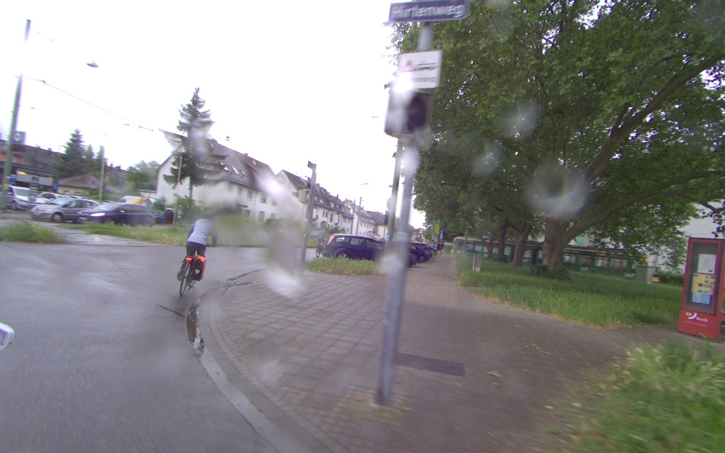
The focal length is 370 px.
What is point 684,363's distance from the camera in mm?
4950

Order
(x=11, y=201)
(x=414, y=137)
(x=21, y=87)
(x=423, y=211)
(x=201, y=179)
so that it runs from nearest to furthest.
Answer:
(x=414, y=137) → (x=21, y=87) → (x=11, y=201) → (x=201, y=179) → (x=423, y=211)

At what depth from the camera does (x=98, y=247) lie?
12176mm

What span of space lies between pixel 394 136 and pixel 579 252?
4664cm

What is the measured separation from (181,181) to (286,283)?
36320 millimetres

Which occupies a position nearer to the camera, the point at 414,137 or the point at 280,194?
the point at 414,137

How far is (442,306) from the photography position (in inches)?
360

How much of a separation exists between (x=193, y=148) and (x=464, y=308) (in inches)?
1605

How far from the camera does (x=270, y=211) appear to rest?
63.4 metres

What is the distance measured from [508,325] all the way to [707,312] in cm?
483

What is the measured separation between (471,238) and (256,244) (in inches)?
1679

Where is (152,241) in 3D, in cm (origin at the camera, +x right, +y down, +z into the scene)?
(-938, 20, 1650)

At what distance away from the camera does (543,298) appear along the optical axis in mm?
10943

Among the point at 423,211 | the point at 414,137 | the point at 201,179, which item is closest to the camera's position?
the point at 414,137

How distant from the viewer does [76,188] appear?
55464mm

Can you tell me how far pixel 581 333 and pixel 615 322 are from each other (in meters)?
1.96

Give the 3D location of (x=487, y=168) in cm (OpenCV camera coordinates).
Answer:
(648, -342, 1962)

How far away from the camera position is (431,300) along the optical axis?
988 cm

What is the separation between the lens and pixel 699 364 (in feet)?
14.4

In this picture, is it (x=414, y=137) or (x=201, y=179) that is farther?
(x=201, y=179)

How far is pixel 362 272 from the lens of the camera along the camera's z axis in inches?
587

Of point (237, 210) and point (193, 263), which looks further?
point (237, 210)

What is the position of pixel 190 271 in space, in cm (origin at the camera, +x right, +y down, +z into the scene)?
(-342, 67, 735)
